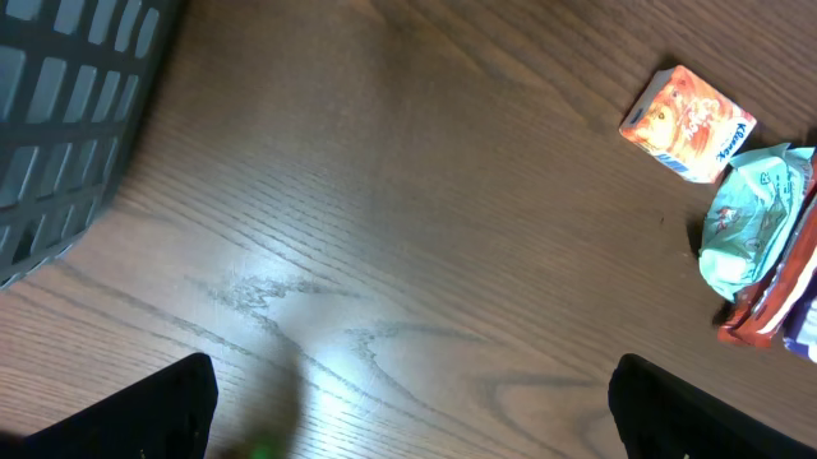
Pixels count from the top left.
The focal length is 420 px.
To line up with the orange box at x=687, y=125, the gripper must shift right.
Relative to my fingers, the teal packet at x=749, y=218 is on my right.
The forward distance from the fingertips along the gripper's pointing direction to the teal packet at x=749, y=218 is 21 cm.
In the gripper's camera frame, the direction toward the orange box at x=687, y=125 is up.
